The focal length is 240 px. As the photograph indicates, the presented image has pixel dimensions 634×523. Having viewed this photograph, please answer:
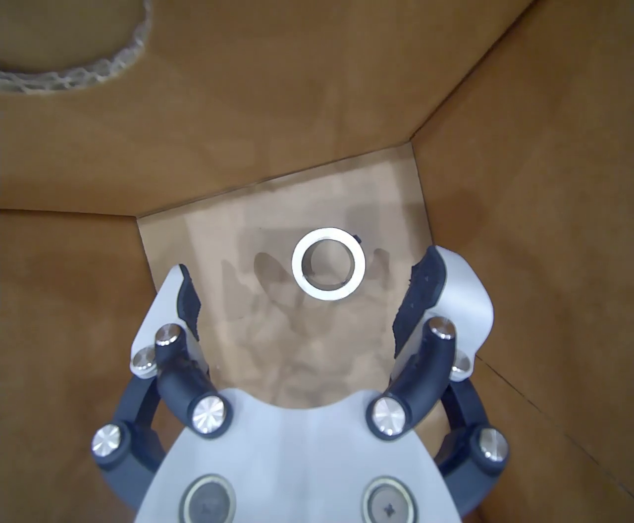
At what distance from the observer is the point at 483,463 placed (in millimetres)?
69

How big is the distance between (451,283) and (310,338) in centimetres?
12.4

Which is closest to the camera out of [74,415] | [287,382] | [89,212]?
[74,415]

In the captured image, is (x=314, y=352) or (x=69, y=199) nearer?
(x=69, y=199)

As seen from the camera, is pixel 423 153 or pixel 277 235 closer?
pixel 423 153

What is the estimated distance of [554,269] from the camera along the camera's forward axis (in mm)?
73

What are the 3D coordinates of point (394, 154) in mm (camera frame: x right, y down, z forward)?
(60, -70, 161)

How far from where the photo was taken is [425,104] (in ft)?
0.36

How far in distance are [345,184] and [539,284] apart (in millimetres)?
120

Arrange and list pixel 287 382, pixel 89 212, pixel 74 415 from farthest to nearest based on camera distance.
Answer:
pixel 287 382 > pixel 89 212 > pixel 74 415

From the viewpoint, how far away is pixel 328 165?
165 millimetres

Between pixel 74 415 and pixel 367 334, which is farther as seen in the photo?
pixel 367 334

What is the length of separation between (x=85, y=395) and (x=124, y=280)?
74 mm

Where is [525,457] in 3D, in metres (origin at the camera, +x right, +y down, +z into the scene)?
(0.112, 0.104, 0.104)

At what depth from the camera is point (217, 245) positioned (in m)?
0.18

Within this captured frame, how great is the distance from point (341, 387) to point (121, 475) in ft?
0.48

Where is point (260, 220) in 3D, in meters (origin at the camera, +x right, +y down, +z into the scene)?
(-0.035, -0.025, 0.175)

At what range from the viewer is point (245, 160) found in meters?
0.13

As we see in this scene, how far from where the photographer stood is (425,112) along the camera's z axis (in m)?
0.12

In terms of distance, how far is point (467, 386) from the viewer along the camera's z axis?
0.262 feet

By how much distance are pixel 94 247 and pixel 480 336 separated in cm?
21.5

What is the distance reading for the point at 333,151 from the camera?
0.14 metres
